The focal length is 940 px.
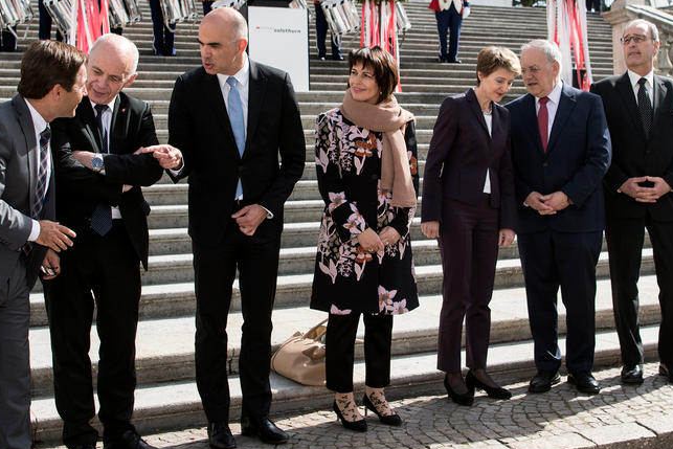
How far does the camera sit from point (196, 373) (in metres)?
4.86

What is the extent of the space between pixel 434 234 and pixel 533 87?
1.16m

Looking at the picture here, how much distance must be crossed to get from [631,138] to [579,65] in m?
8.30

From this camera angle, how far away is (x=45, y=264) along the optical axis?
404 cm

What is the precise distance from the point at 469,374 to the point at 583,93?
184 centimetres

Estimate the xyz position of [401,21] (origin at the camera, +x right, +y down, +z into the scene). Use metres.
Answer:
(1.04, -3.26, 15.13)

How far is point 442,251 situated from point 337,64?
354 inches

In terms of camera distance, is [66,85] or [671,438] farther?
[671,438]

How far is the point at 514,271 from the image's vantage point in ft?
26.3

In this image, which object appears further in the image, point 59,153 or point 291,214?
point 291,214

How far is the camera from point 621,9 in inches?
538

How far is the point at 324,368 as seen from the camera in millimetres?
5482

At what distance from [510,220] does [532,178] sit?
37cm

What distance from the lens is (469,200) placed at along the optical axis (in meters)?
5.51

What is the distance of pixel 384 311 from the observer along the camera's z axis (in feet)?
16.6

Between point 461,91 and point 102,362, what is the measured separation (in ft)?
29.9

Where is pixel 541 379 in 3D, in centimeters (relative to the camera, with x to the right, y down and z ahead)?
(123, 93, 585)

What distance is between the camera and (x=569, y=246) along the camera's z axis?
228 inches

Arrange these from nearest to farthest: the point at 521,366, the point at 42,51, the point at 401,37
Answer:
the point at 42,51 < the point at 521,366 < the point at 401,37

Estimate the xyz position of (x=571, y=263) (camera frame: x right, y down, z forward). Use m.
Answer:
(1.40, 0.23, 5.79)

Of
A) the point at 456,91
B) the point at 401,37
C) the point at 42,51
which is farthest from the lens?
the point at 401,37

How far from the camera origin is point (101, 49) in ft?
14.2

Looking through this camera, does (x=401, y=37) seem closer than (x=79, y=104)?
No
